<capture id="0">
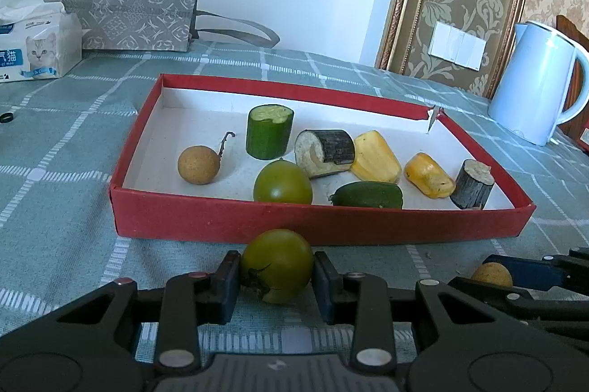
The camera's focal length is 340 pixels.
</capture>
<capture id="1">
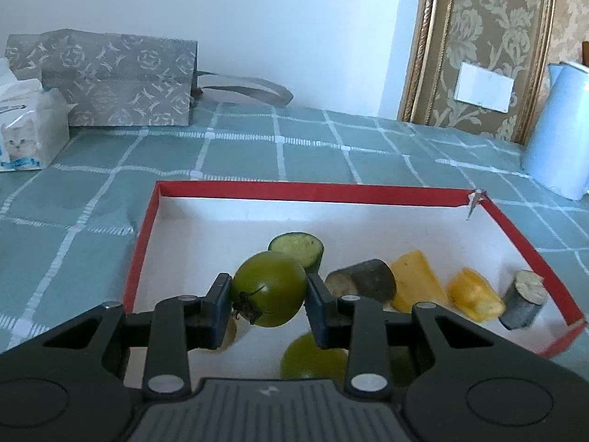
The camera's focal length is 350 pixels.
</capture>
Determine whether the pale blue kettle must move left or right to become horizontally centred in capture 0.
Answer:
left
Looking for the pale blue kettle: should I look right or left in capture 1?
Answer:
right
